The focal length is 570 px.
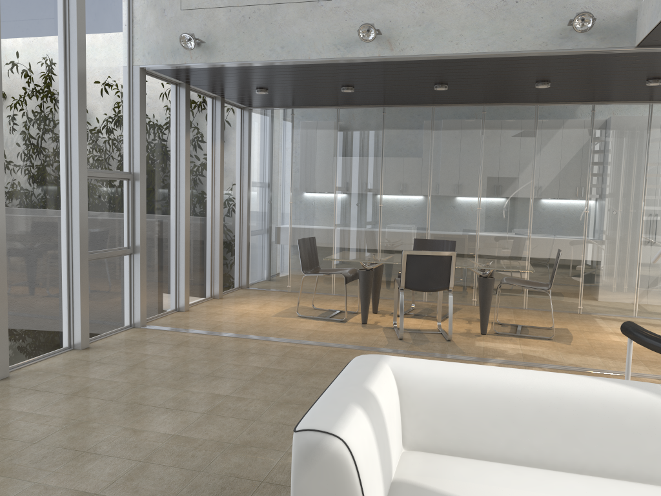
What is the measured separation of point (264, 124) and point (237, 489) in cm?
636

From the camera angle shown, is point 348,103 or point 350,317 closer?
point 350,317

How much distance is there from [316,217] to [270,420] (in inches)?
192

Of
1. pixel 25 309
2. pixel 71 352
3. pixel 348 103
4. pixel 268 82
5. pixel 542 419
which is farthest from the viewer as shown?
pixel 348 103

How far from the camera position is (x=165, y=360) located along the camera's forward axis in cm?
490

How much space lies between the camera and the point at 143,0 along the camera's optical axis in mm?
5714

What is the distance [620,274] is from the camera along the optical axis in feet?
23.9

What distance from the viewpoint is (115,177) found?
564 cm

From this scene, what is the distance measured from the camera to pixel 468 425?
238 centimetres

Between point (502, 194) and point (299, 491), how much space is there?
20.9 ft

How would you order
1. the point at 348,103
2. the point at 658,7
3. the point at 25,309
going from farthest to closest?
1. the point at 348,103
2. the point at 25,309
3. the point at 658,7

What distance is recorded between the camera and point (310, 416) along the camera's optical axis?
1.94 meters

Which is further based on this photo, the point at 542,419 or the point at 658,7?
the point at 658,7

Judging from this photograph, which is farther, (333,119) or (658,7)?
(333,119)

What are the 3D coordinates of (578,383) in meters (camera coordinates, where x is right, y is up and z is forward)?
(1.02, -0.56, 2.36)

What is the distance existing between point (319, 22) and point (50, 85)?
2394 millimetres

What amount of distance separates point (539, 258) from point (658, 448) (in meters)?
5.59

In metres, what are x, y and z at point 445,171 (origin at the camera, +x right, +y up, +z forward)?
(1.56, 1.04, 7.77)

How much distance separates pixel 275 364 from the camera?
192 inches

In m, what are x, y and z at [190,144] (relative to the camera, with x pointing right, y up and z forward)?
(-1.73, 1.27, 7.06)

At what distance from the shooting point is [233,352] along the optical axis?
5.22 m

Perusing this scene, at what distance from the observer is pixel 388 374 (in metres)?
2.48

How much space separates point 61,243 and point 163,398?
1.90 meters
